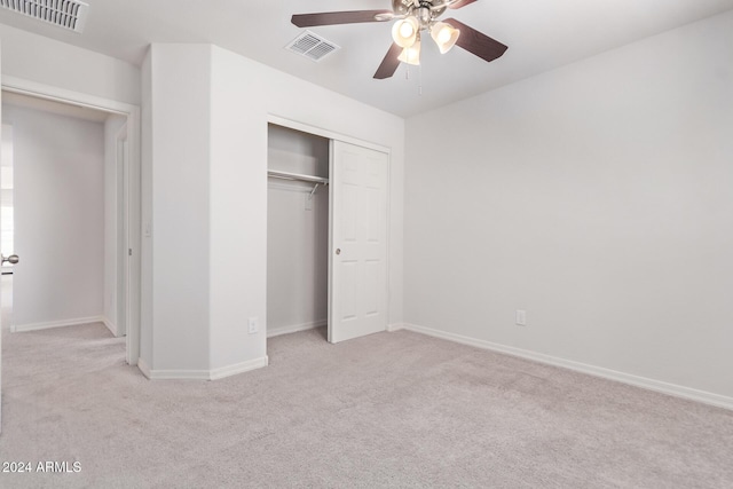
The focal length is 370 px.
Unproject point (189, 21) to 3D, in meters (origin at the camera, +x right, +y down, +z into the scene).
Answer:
(-1.20, -1.51, 2.49)

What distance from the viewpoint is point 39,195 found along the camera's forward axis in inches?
164

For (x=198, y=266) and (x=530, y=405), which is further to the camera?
(x=198, y=266)

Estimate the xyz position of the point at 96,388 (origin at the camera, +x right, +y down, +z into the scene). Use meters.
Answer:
(-1.86, 1.00, 2.54)

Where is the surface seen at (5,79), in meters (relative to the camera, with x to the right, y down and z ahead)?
(-2.42, -1.10, 2.46)

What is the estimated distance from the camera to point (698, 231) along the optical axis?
98.0 inches

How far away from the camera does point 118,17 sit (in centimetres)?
243

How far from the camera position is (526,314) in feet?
10.9

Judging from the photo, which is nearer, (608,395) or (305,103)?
(608,395)

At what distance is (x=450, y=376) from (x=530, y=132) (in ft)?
7.33

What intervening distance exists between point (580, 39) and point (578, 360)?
8.08ft

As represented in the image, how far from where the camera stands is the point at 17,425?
6.70 feet

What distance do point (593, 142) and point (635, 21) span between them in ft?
2.72

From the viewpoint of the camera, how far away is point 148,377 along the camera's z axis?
9.04 feet

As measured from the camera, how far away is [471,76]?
127 inches

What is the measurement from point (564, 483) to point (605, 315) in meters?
1.68

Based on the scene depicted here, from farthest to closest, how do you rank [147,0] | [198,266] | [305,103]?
[305,103], [198,266], [147,0]

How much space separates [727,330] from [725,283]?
303 millimetres

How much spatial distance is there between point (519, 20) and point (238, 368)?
10.6ft

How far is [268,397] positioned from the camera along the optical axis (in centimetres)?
245

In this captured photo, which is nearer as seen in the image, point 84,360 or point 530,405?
point 530,405

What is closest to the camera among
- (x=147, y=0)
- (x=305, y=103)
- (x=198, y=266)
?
(x=147, y=0)

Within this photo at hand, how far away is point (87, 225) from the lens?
14.6 ft
